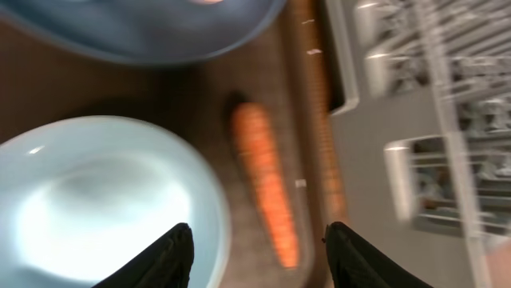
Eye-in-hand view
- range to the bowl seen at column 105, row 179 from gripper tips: 115 millimeters.
